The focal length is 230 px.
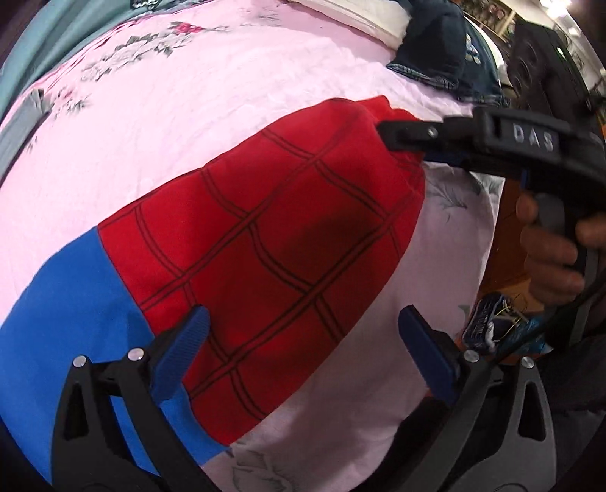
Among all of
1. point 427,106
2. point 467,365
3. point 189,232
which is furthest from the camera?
point 427,106

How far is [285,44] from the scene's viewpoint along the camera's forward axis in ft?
0.855

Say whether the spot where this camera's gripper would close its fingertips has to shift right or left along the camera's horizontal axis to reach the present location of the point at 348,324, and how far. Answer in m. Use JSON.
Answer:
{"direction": "right", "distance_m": 0.023}

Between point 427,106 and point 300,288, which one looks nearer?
point 300,288

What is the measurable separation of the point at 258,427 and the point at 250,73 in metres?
0.306

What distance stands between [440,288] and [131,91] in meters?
0.362

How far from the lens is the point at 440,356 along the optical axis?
0.219 ft

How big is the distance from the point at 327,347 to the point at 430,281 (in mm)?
78

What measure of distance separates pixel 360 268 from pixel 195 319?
0.081 meters

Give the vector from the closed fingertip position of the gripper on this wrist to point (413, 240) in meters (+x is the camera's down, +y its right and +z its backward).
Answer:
(-0.035, 0.073, -0.010)

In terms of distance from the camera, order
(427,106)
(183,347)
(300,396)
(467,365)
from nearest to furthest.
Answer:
(467,365)
(183,347)
(300,396)
(427,106)

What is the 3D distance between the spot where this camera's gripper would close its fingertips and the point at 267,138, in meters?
0.100

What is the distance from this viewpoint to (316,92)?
0.199 m

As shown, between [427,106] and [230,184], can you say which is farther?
[427,106]

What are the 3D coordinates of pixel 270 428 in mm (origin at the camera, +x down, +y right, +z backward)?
(97, -17, -90)

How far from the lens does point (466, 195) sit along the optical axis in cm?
15.7

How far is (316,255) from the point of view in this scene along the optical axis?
11.1 cm

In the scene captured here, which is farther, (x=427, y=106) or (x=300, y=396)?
(x=427, y=106)

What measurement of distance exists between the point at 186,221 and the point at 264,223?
4.7 centimetres

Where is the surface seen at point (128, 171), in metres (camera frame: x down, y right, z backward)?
(-0.056, -0.139, -0.142)

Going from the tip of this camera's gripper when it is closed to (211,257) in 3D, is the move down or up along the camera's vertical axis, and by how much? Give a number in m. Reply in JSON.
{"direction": "up", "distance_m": 0.026}

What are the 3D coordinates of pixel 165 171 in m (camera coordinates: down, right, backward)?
(-0.051, -0.101, -0.145)

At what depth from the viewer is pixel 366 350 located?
0.366 ft

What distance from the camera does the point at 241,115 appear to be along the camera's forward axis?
0.569 feet

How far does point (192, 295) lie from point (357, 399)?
0.339 ft

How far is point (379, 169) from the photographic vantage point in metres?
0.119

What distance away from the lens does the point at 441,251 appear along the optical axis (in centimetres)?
13.8
